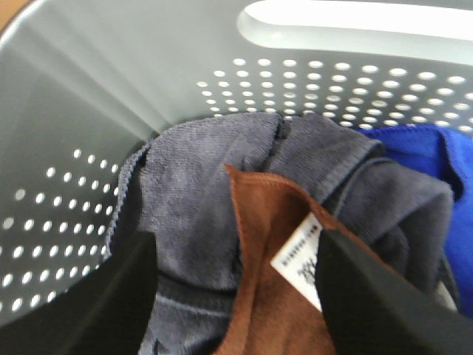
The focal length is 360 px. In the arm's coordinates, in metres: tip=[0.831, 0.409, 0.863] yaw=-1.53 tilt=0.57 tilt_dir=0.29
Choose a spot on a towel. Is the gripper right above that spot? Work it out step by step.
Towel: at (259, 222)
Going straight down, the gripper lands at: (242, 253)
Gap right in the picture: about 0.005 m
Gap up in the picture: about 0.012 m
Picture right, in the arm's axes = (cos(yaw), sin(yaw)) = (cos(-1.53), sin(-1.53)) = (0.041, -0.999)
Picture up, in the arm's axes = (-sin(yaw), cos(yaw)) = (0.999, 0.041)
Move = gap right * picture right + gap up * picture up = 0.005 * (0.041, -0.999) + 0.012 * (0.999, 0.041) = (0.012, -0.005) m
Target = tip + move = (0.831, 0.409) + (0.012, -0.005) = (0.843, 0.404) m
Distance to move = sqrt(0.012^2 + (-0.005)^2) = 0.013 m
Lined up (within 0.02 m)? 0.013 < 0.02, so yes
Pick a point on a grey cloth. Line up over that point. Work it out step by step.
Grey cloth: at (193, 186)
Going straight down, the gripper lands at: (242, 253)
Gap right in the picture: about -0.029 m
Gap up in the picture: about 0.030 m
Picture right, in the arm's axes = (cos(yaw), sin(yaw)) = (cos(-1.53), sin(-1.53)) = (0.041, -0.999)
Picture up, in the arm's axes = (-sin(yaw), cos(yaw)) = (0.999, 0.041)
Move = gap right * picture right + gap up * picture up = -0.029 * (0.041, -0.999) + 0.030 * (0.999, 0.041) = (0.029, 0.030) m
Target = tip + move = (0.831, 0.409) + (0.029, 0.030) = (0.860, 0.439) m
Distance to move = sqrt(0.029^2 + 0.030^2) = 0.042 m
Lined up already (within 0.02 m)? 0.042 >= 0.02, so no
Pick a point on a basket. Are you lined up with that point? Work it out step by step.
Basket: at (111, 74)
Going straight down, the gripper lands at: (242, 253)
Gap right in the picture: about -0.051 m
Gap up in the picture: about 0.069 m
Picture right, in the arm's axes = (cos(yaw), sin(yaw)) = (cos(-1.53), sin(-1.53)) = (0.041, -0.999)
Picture up, in the arm's axes = (-sin(yaw), cos(yaw)) = (0.999, 0.041)
Move = gap right * picture right + gap up * picture up = -0.051 * (0.041, -0.999) + 0.069 * (0.999, 0.041) = (0.067, 0.054) m
Target = tip + move = (0.831, 0.409) + (0.067, 0.054) = (0.898, 0.463) m
Distance to move = sqrt(0.067^2 + 0.054^2) = 0.086 m
Lined up (within 0.02 m)? 0.086 >= 0.02, so no
